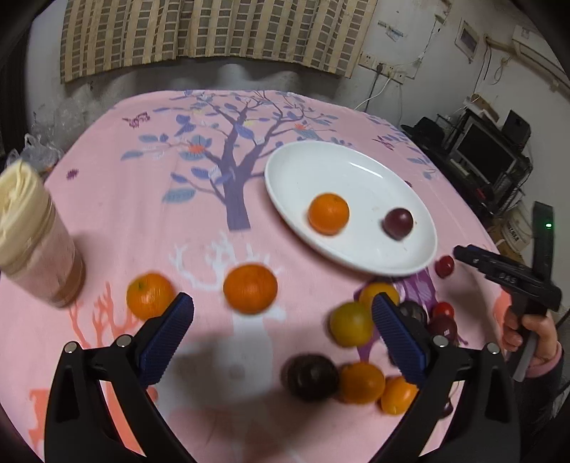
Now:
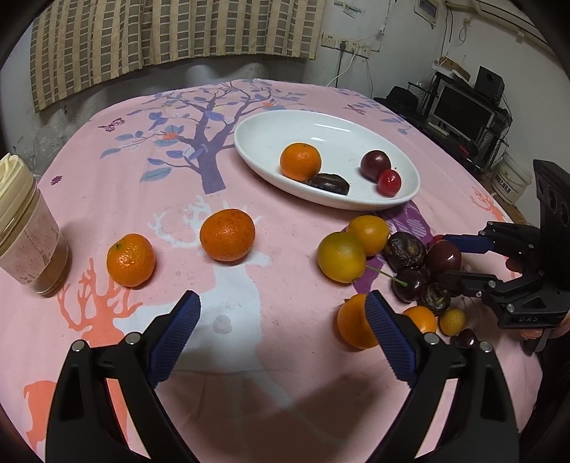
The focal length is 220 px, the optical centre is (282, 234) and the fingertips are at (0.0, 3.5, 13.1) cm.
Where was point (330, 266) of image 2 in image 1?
[340, 332]
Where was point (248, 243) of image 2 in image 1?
[269, 302]
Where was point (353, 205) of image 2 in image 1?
[371, 271]
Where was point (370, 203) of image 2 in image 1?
[387, 272]
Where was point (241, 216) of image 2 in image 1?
[266, 275]
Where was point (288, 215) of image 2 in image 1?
[307, 271]
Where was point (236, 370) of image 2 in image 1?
[244, 412]
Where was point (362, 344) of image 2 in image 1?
[358, 400]
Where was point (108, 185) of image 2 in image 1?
[127, 197]
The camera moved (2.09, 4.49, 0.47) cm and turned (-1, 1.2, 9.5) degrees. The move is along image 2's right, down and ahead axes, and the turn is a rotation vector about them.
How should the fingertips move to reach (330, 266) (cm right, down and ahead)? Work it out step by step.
Same point in image 1: (340, 332)
Lens distortion: too large to triangulate
Estimated depth ≈ 15.7 cm
Right of the camera = (x − centre x) × depth / focal length = (330 − 282) × 15.7 / 220 = 3.4 cm
Down from the camera = (y − centre y) × depth / focal length = (266 − 234) × 15.7 / 220 = 2.3 cm
Offset = (right, down, depth) − fingertips = (3.4, 2.3, 15.7) − (0.0, 3.5, 13.1) = (3.4, -1.2, 2.6) cm
Between the fingers? no
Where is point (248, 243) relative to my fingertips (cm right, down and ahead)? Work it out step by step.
Same point in image 1: (269, 302)
Lens distortion: small
Without the rotation = (269, 302) rotated by (1, -1.2, -9.5) degrees = (276, 299)
Shift in y = 299 − 243 = 56 px
Pixels from centre = 299 − 234 = 65 px
Depth = (focal length × move down − pixels from centre × move ahead) / shift = (220 × 4.49 − 65 × 0.47) / 56 = (987.8 − 30.55) / 56 = 957.25 / 56 = 17.1 cm
Right of the camera = (x − centre x) × depth / focal length = (248 − 282) × 17.1 / 220 = -2.6 cm
Down from the camera = (y − centre y) × depth / focal length = (243 − 234) × 17.1 / 220 = 0.7 cm
Offset = (right, down, depth) − fingertips = (-2.6, 0.7, 17.1) − (0.0, 3.5, 13.1) = (-2.6, -2.8, 4.0) cm
Between the fingers? no
